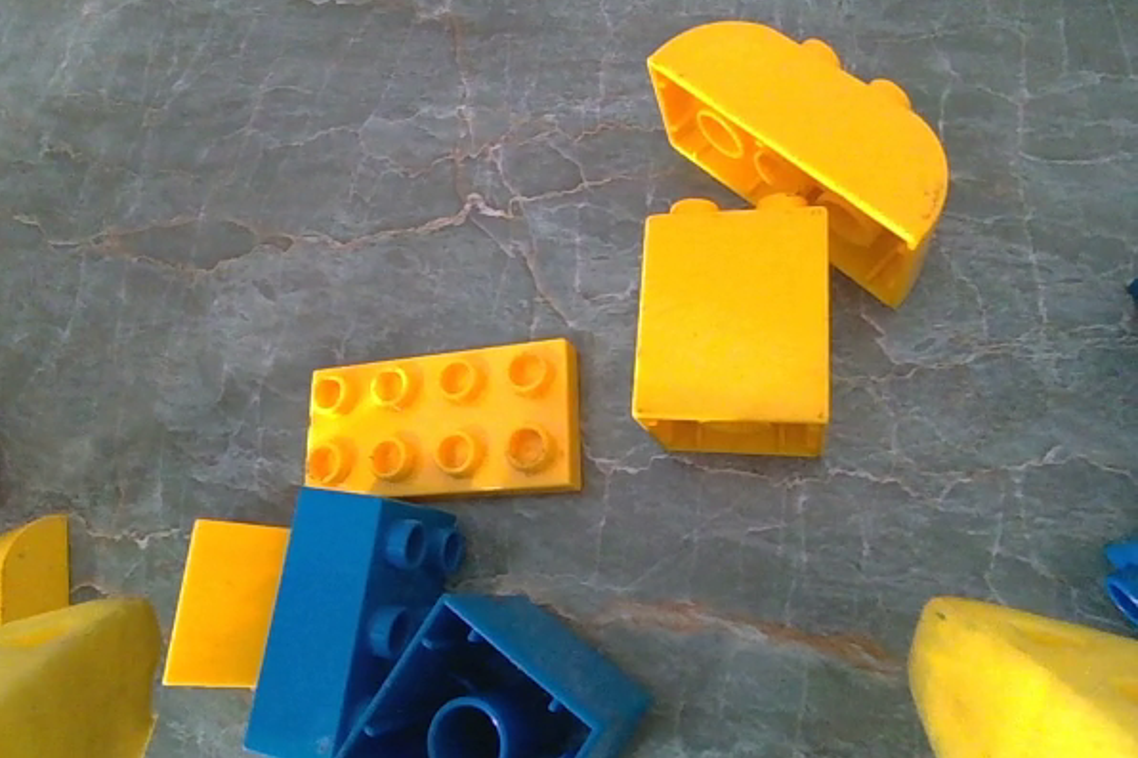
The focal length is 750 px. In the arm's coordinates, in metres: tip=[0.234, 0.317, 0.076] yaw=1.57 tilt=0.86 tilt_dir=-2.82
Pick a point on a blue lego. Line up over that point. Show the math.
Blue lego: at (503, 718)
Going straight down, the gripper lands at: (643, 630)
Error right in the image: about -0.013 m
Error up in the image: about -0.012 m
Image right, in the arm's axes = (cos(yaw), sin(yaw)) = (cos(1.57), sin(1.57)) = (0.001, 1.000)
Image up, in the arm's axes = (-sin(yaw), cos(yaw)) = (-1.000, 0.001)
Move = error right * image right + error up * image up = -0.013 * (0.001, 1.000) + (-0.012) * (-1.000, 0.001) = (0.012, -0.013) m
Target = tip + move = (0.234, 0.317) + (0.012, -0.013) = (0.246, 0.304) m
Distance to move = sqrt(0.012^2 + (-0.013)^2) = 0.018 m
Lined up already (within 0.02 m)? 0.018 < 0.02, so yes
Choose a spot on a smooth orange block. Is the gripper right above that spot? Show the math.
Smooth orange block: at (762, 107)
Going straight down, the gripper lands at: (643, 630)
Error right in the image: about 0.034 m
Error up in the image: about 0.091 m
Image right, in the arm's axes = (cos(yaw), sin(yaw)) = (cos(1.57), sin(1.57)) = (0.001, 1.000)
Image up, in the arm's axes = (-sin(yaw), cos(yaw)) = (-1.000, 0.001)
Move = error right * image right + error up * image up = 0.034 * (0.001, 1.000) + 0.091 * (-1.000, 0.001) = (-0.091, 0.034) m
Target = tip + move = (0.234, 0.317) + (-0.091, 0.034) = (0.143, 0.351) m
Distance to move = sqrt((-0.091)^2 + 0.034^2) = 0.097 m
Lined up (within 0.02 m)? 0.097 >= 0.02, so no
